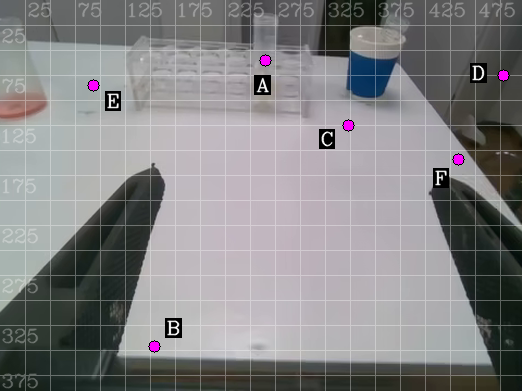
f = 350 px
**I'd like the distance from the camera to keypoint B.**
approximately 23.9 centimeters

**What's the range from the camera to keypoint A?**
approximately 46.0 centimeters

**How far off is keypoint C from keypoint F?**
approximately 14.3 centimeters

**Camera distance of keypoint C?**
approximately 47.8 centimeters

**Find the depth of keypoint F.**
approximately 43.0 centimeters

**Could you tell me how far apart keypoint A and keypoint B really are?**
approximately 36.5 centimeters

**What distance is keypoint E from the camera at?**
approximately 53.8 centimeters

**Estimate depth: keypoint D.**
approximately 167.5 centimeters

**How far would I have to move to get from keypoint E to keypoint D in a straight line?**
approximately 187.1 centimeters

